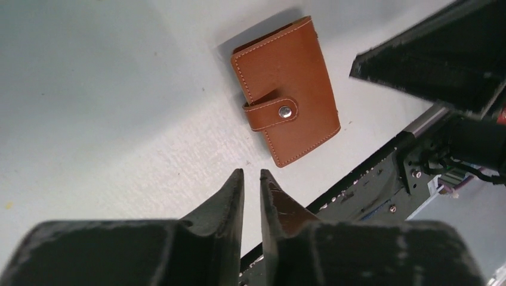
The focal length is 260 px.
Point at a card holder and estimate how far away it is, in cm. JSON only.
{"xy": [278, 62], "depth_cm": 19.5}
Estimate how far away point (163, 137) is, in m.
0.194
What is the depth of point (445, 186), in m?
0.374
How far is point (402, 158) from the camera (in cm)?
30.7
